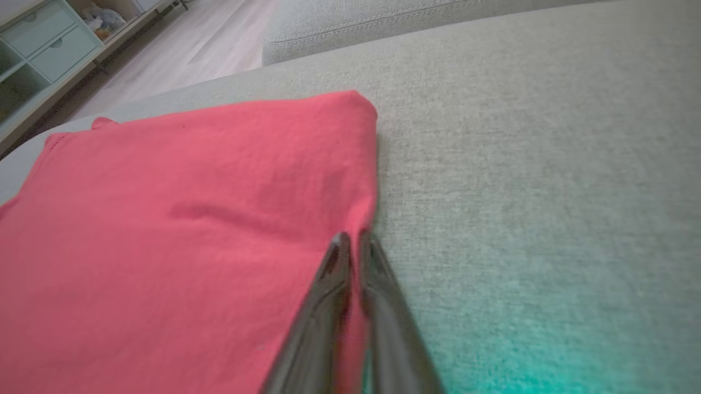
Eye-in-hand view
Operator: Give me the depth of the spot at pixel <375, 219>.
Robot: 10.5 cm
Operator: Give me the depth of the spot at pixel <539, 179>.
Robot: 9.7 cm
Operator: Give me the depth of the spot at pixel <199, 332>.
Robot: 7.8 cm
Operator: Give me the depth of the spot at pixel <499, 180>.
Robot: 10.1 cm
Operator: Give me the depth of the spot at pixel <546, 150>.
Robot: 10.3 cm
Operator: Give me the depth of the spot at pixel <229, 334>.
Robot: 7.7 cm
